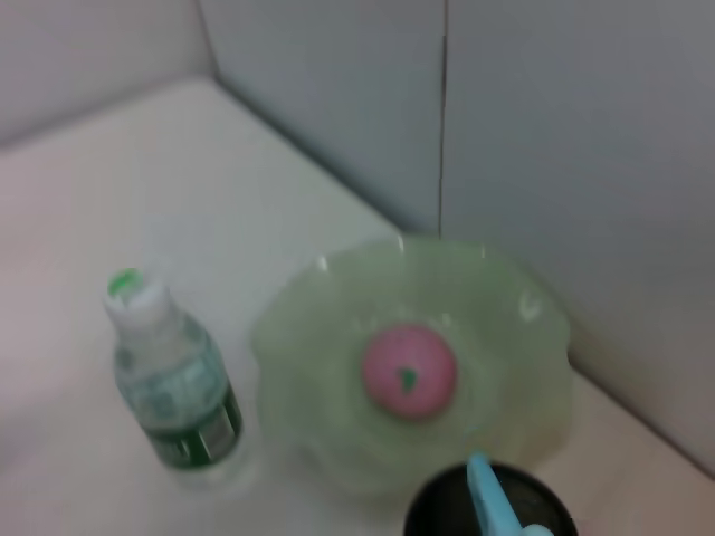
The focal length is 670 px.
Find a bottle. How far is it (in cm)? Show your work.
Pixel: (170, 373)
Edge pixels: (121, 394), (214, 343)
Apparent size = √((214 − 121)² + (394 − 343)²) = 106 px
Actual size ≈ 5.8 cm
Depth = focal length × actual size ÷ apparent size = 670 × 5.8 ÷ 106 = 36.7 cm
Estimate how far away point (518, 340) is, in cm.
49.2
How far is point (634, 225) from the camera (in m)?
0.401
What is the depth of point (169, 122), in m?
0.767
